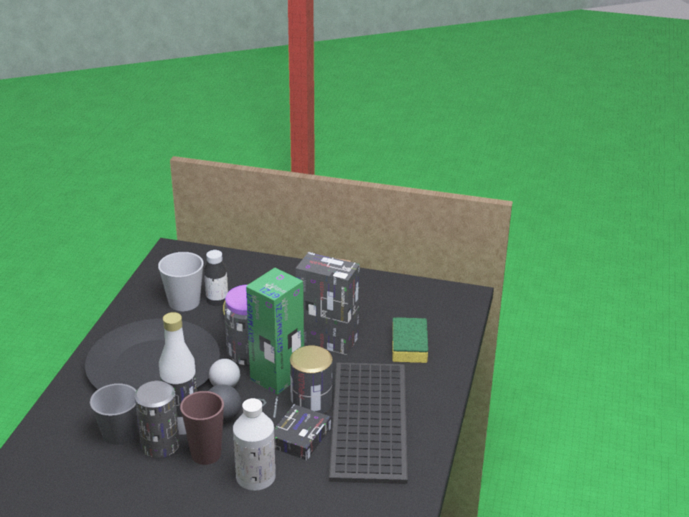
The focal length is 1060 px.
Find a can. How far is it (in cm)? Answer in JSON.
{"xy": [311, 378], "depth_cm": 184.7}
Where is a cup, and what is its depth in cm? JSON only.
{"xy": [204, 425], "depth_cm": 173.7}
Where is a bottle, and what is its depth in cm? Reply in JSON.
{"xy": [254, 447], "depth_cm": 169.8}
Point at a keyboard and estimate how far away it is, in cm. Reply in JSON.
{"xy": [369, 424], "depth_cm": 186.5}
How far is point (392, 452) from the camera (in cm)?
180.2
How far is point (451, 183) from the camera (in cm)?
432.1
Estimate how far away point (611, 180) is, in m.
4.35
